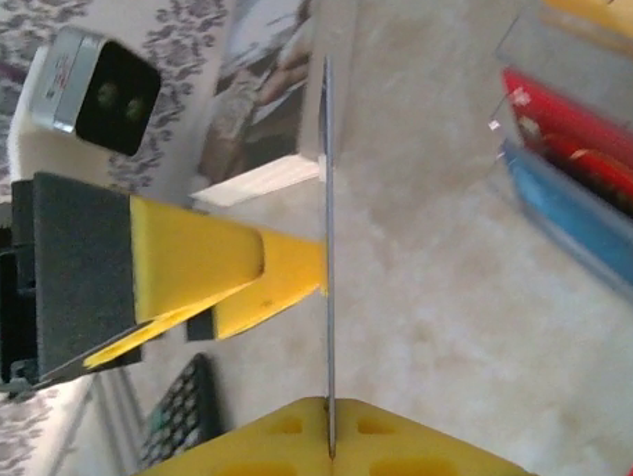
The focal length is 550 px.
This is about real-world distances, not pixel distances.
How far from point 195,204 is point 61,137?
406 mm

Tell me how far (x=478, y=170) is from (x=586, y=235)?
0.103 meters

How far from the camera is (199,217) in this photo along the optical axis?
0.156m

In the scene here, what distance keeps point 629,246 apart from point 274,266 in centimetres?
14.0

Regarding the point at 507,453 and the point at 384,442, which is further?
the point at 507,453

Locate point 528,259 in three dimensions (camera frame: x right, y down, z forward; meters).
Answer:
(0.108, 0.011, 0.274)

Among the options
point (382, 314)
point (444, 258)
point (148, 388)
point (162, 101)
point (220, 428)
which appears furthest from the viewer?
point (162, 101)

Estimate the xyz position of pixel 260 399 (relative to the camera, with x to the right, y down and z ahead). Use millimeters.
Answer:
(-42, 122, 416)

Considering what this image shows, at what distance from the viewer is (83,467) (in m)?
0.644

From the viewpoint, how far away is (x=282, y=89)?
44.1 cm

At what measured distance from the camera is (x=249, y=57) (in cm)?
51.2

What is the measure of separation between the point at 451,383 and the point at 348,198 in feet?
0.532

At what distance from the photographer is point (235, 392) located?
445 millimetres

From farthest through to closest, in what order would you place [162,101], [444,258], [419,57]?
[162,101] > [419,57] > [444,258]

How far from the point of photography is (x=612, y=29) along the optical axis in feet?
0.609

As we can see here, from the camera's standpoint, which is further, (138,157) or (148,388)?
(138,157)

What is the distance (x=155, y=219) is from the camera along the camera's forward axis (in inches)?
5.89

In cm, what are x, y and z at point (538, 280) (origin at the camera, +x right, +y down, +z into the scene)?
(11.0, 2.1, 26.7)

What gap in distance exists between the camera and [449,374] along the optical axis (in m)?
0.292

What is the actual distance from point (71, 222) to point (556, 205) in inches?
7.30

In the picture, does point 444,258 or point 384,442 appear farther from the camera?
point 444,258

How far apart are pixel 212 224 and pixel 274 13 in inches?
15.48

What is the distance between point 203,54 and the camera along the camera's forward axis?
2.015 feet
